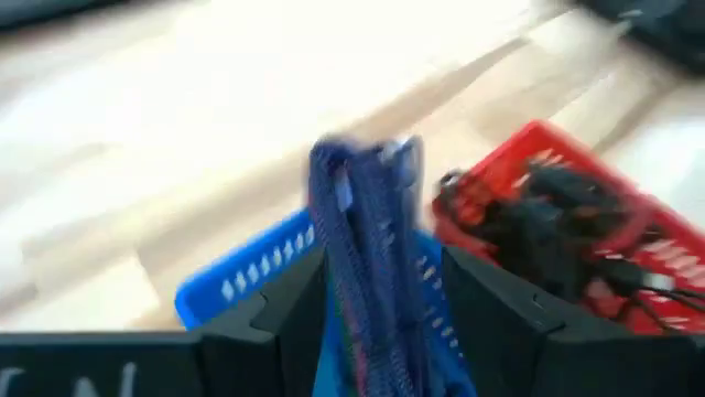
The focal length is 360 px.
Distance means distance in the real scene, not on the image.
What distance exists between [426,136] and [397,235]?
16.4cm

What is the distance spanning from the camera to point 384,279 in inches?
5.75

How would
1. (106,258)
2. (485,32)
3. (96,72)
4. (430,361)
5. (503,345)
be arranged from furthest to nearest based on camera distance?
(485,32)
(96,72)
(106,258)
(430,361)
(503,345)

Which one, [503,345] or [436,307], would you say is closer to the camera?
[503,345]

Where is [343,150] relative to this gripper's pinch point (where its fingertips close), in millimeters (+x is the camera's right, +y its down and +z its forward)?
(-15, -40, 35)

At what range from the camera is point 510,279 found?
81 mm

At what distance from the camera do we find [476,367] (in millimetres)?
84

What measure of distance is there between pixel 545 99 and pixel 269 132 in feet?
0.84

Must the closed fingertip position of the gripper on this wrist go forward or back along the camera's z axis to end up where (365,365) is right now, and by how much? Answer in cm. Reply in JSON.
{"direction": "forward", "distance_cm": 3.8}

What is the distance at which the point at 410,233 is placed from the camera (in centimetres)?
15.5

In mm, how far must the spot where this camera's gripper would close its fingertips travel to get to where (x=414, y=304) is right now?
53

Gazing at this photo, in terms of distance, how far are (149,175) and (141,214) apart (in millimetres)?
31

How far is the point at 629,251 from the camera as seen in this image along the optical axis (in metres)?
0.19

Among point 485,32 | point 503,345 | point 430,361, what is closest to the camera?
point 503,345

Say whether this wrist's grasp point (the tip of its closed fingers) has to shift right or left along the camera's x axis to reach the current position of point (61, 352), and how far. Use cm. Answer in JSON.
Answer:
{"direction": "left", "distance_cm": 4.0}

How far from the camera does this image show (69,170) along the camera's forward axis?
0.794 feet

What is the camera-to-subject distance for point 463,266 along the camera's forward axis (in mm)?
90

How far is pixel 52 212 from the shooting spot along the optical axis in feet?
0.74

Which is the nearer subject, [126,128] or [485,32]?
[126,128]

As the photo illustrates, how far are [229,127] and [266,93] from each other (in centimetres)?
4.7

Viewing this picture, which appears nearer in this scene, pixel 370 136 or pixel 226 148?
pixel 226 148

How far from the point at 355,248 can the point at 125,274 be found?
0.505 feet

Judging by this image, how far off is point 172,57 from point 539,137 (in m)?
0.30

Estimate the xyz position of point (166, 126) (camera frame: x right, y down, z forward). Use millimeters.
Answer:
(-144, -58, 270)

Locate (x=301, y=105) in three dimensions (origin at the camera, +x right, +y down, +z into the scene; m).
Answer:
(-0.045, -0.081, 0.297)

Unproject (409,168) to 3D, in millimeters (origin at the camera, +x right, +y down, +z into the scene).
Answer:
(24, -15, 158)

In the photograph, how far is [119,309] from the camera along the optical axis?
0.20 metres
